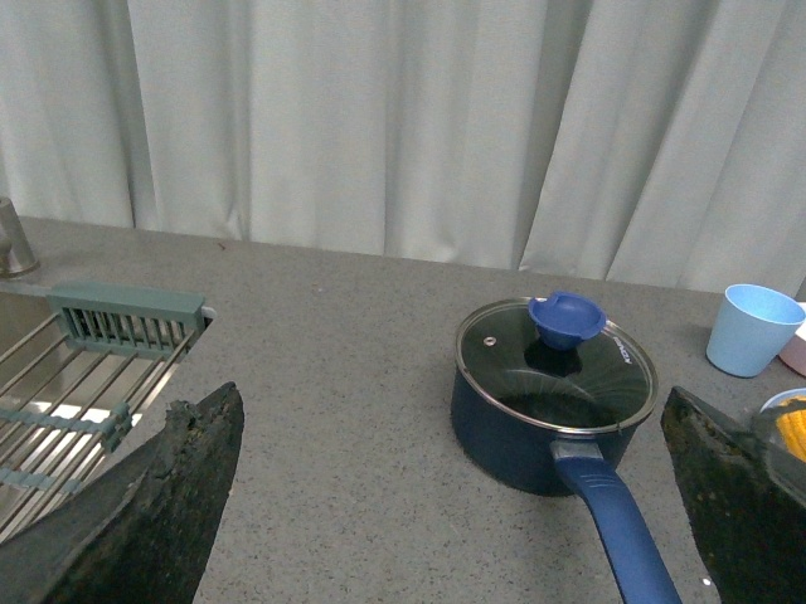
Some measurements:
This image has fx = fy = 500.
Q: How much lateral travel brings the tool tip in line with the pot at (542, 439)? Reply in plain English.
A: The left/right gap between the gripper fingers and the pot measures 9.2 centimetres right.
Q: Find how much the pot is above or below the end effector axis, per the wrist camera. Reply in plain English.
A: The up/down offset of the pot from the tool axis, in the tool frame, is 19.8 centimetres down.
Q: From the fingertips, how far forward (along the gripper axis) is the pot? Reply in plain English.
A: Only counting the approach direction, the pot is forward of the fingertip plane by 19.0 centimetres.
